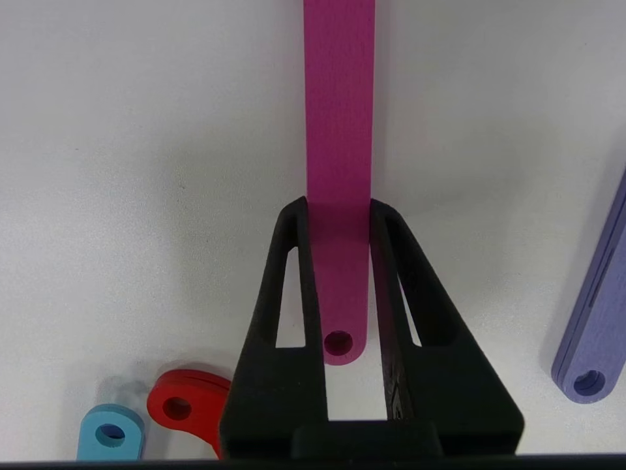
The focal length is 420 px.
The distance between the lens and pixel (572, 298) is 14 centimeters.
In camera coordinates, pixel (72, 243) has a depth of 13 centimeters.
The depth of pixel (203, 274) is 14 centimeters.
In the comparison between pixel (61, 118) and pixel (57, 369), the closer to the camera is pixel (61, 118).
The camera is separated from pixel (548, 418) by 15 centimeters.
